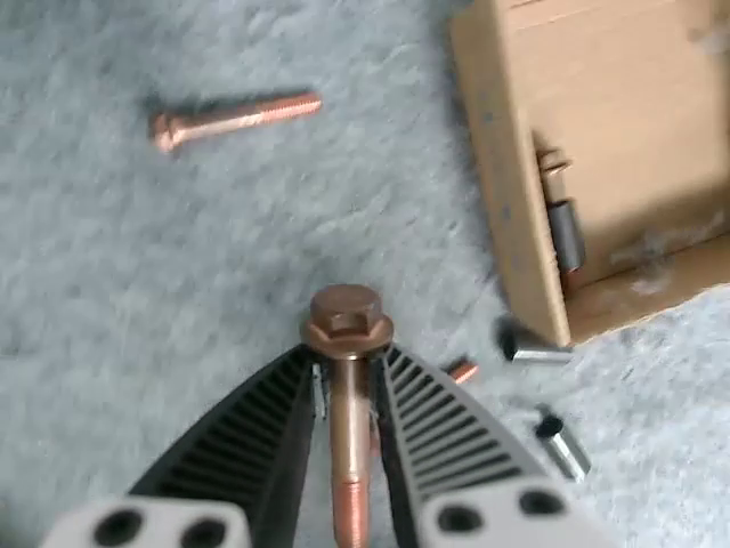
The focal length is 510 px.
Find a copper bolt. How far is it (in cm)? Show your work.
Location: (173, 130)
Endpoints: (152, 134), (316, 111)
Size in pixels = sqrt((316 - 152)**2 + (134 - 111)**2) = 166 px
True size ~ 7.4 cm
Distance = focal length * true size / size in pixels = 510 * 7.4 / 166 = 22.7 cm
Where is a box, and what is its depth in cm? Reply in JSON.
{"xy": [619, 82], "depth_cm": 26.6}
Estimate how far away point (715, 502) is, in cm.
32.4
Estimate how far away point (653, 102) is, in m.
0.271
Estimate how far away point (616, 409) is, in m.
0.300
